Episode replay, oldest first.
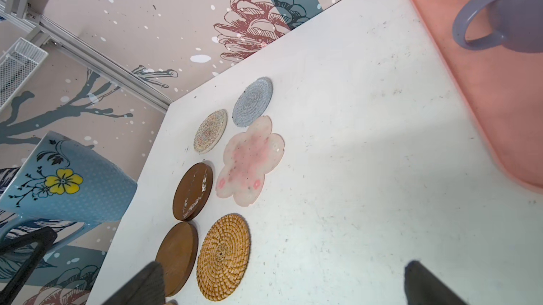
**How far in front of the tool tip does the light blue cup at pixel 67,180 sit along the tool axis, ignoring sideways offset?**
14.2 centimetres

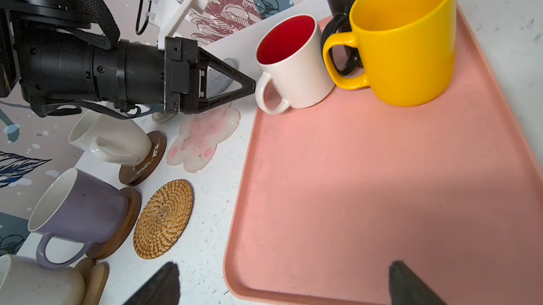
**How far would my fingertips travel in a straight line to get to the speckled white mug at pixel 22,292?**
37.3 centimetres

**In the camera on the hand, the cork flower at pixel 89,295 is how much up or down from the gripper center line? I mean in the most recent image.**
Down by 24.9 centimetres

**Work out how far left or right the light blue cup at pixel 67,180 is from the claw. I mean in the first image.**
Left by 22.0 centimetres

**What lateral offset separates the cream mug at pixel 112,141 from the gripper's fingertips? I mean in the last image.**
Left by 27.3 centimetres

